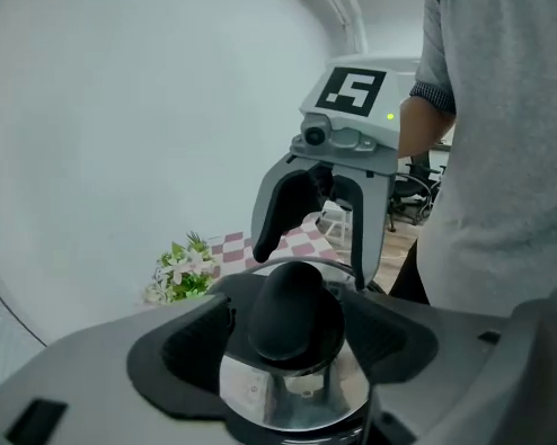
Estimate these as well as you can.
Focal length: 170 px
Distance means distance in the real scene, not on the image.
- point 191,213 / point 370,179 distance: 751 millimeters
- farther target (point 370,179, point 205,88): Point 205,88
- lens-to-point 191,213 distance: 714 millimeters
